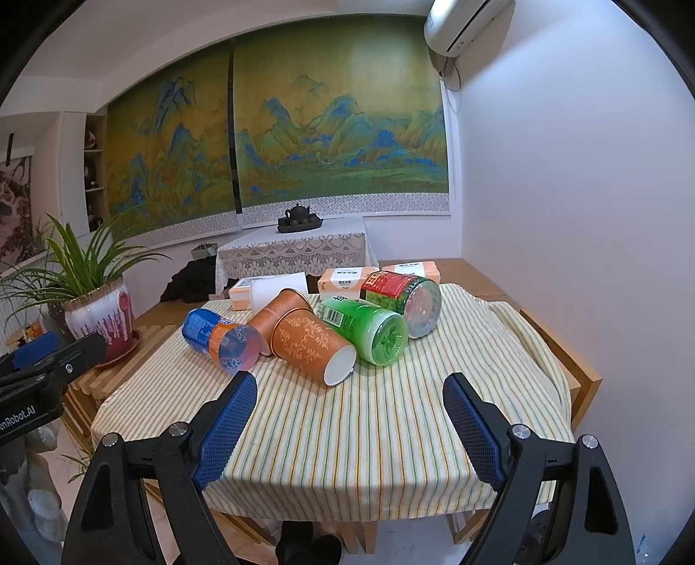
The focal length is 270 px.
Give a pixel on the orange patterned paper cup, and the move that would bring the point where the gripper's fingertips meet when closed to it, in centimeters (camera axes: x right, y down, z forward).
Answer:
(311, 348), offset (-4.1, 1.3, 14.6)

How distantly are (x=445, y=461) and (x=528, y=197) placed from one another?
1.139 meters

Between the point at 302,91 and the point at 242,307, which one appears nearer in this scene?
the point at 242,307

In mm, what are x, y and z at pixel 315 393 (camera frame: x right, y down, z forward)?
(-37, 102, 280)

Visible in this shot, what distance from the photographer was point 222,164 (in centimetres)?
157.5

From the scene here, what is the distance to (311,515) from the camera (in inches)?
7.53

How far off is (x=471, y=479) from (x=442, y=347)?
191mm

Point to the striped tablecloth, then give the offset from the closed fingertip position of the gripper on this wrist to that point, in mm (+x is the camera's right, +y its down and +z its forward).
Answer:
(391,426), offset (39, 81, 100)

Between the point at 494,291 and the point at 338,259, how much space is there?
31.27 inches

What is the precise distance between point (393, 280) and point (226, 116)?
190.2cm

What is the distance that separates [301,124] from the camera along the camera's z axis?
1486 millimetres

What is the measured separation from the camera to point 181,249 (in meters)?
1.822

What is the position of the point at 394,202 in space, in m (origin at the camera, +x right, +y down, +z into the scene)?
(0.302, -0.657, 1.694)

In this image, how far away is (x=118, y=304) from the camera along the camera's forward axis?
353mm

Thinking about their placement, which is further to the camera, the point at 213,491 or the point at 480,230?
the point at 480,230

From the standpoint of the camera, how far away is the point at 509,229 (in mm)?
1109

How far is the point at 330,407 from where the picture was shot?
0.851ft

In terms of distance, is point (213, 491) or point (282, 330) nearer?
point (213, 491)

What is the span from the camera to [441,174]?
159.6 cm

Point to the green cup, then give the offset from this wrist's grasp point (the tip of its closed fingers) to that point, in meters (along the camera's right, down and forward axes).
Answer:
(369, 330), offset (0.022, -0.003, 0.163)
